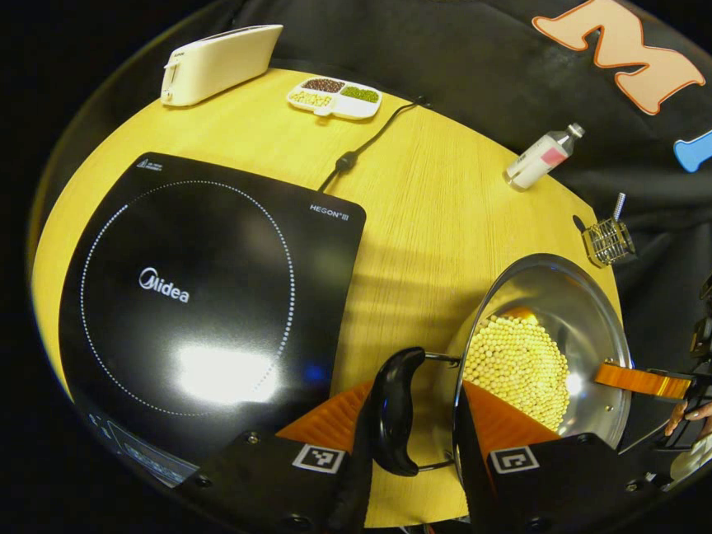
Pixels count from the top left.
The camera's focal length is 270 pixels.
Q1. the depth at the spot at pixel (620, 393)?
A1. About 146mm.

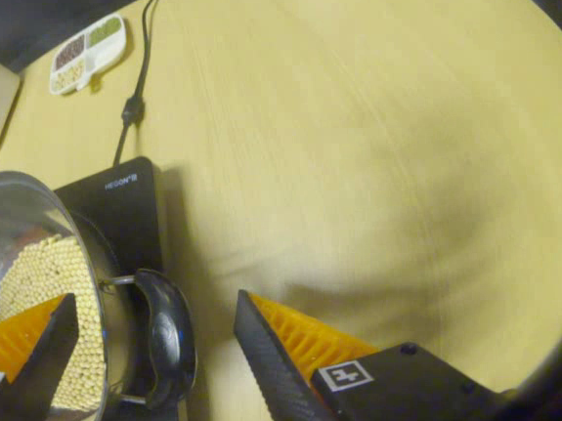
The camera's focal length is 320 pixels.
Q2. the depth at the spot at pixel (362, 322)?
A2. About 218mm.

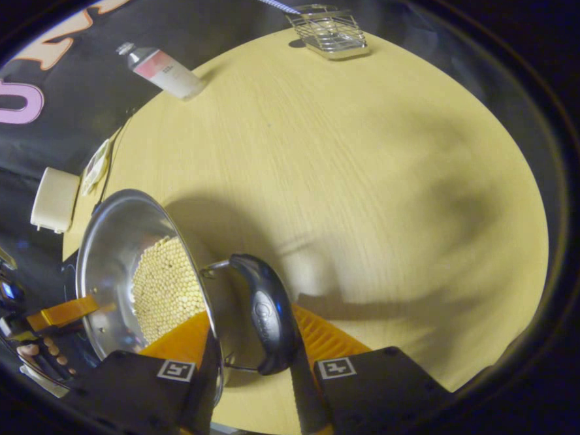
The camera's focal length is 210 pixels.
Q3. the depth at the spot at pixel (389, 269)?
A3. About 142mm.

